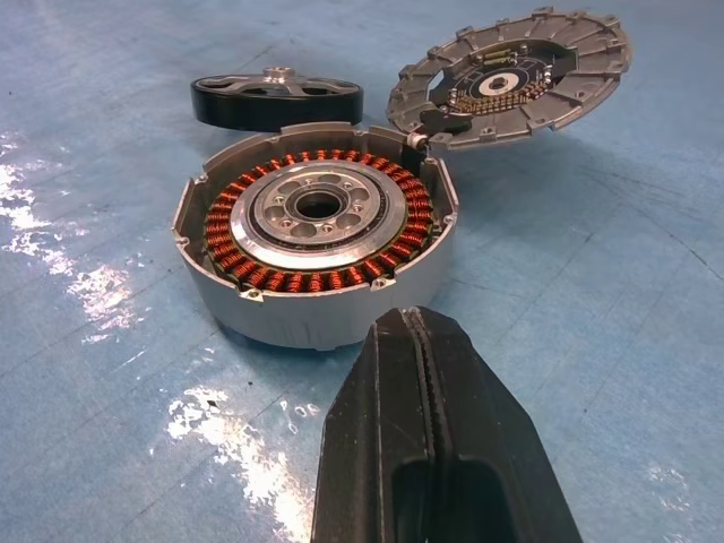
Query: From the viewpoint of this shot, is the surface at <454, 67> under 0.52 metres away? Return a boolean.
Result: true
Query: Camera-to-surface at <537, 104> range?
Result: 0.162 metres
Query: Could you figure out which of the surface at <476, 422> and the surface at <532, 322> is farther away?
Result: the surface at <532, 322>
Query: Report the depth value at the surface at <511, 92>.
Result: 0.179 metres
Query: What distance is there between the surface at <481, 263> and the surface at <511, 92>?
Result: 0.071 metres
